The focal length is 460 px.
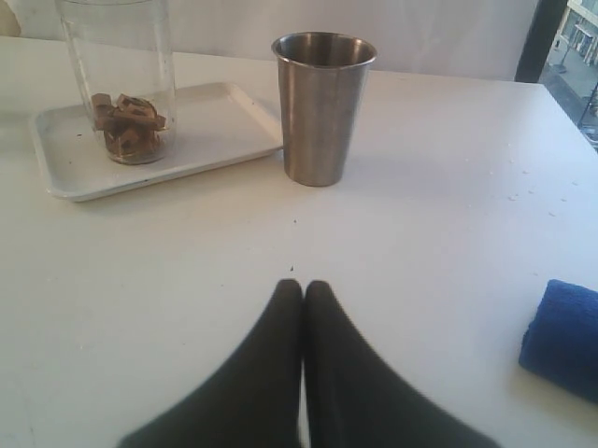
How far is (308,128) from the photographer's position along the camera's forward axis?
15.91 inches

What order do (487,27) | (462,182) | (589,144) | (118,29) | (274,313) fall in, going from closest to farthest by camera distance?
(274,313) < (118,29) < (462,182) < (589,144) < (487,27)

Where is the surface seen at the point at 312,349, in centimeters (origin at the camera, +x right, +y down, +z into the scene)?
(0.3, 2.7, 8.5)

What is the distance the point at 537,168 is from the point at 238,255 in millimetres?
343

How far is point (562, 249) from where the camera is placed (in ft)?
1.29

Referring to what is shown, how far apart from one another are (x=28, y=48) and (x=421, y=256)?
721 mm

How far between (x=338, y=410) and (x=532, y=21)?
75.0 centimetres

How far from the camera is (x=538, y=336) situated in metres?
0.28

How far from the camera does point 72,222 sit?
1.310ft

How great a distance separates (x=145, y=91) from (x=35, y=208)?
0.468 feet

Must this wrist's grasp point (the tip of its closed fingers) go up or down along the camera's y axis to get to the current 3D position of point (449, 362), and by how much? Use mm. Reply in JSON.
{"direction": "down", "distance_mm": 69}

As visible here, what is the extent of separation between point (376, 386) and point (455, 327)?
10.89 inches

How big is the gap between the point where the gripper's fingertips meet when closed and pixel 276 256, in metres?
0.25

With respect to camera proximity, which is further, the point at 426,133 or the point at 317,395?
the point at 426,133

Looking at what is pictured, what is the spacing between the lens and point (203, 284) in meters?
0.35

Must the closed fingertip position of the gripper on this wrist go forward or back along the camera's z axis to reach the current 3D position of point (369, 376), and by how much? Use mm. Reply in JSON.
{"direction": "back", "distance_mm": 47}

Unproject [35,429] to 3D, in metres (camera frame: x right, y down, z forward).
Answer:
(-0.143, 0.124, 0.254)

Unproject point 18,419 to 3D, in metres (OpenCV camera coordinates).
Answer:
(-0.156, 0.121, 0.259)

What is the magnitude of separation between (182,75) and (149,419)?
53.1 centimetres

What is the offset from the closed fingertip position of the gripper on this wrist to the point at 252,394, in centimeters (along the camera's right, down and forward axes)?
(-0.8, -0.6, -5.2)

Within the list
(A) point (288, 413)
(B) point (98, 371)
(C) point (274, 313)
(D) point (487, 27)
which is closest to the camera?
(A) point (288, 413)

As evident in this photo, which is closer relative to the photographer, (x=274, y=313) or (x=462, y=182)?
(x=274, y=313)

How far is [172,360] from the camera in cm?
29.2

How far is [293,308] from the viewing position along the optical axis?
0.10m

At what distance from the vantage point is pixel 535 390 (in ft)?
0.93

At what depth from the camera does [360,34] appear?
27.86 inches

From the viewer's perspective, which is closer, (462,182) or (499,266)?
(499,266)
